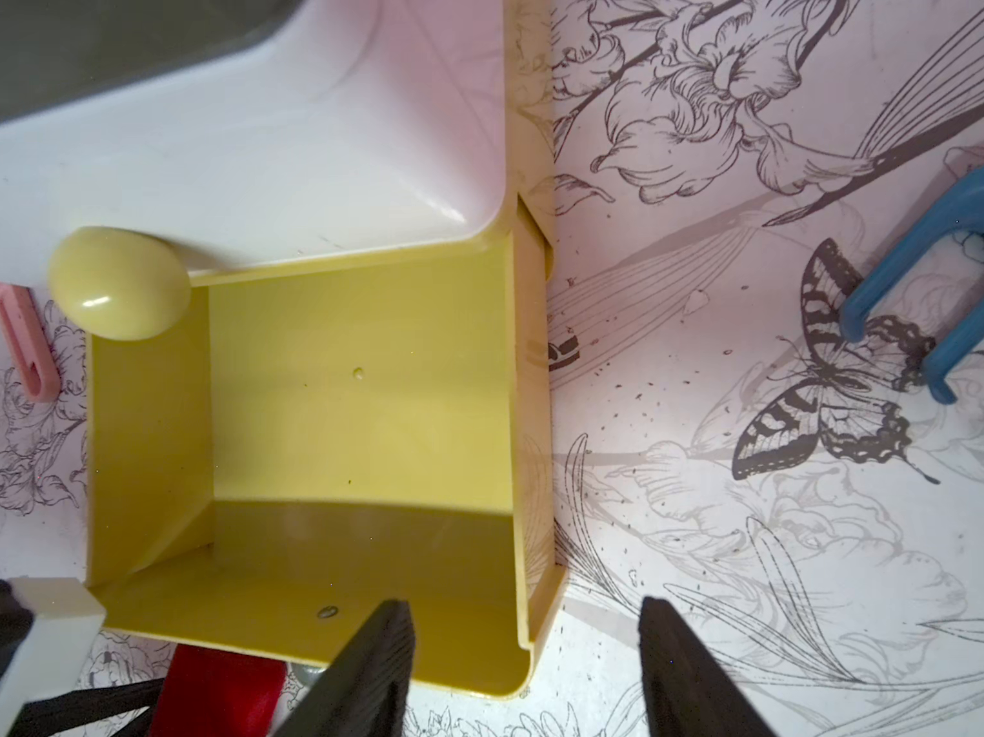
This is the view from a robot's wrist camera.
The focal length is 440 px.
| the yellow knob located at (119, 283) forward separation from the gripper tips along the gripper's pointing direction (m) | 0.047 |
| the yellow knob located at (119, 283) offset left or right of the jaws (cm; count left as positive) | 10.5 |
